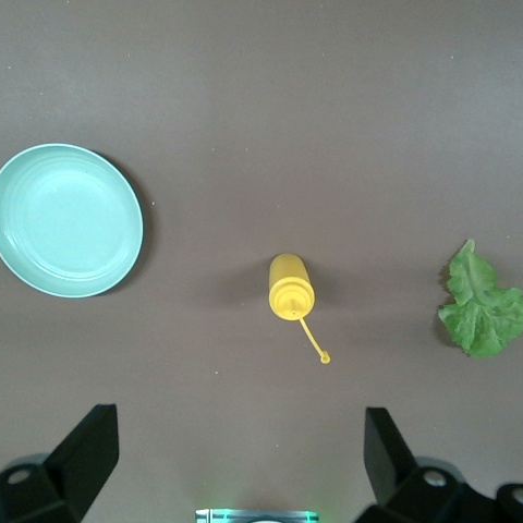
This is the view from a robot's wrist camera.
> Tell me whether the yellow squeeze bottle is left or right of the end effector.
Right.
> wrist cam: the yellow squeeze bottle above or below the jaws' center line, how far
In cm, please.
Up 0.5 cm.
> Could you estimate how far the yellow squeeze bottle is from the camera in cm?
43.5 cm.
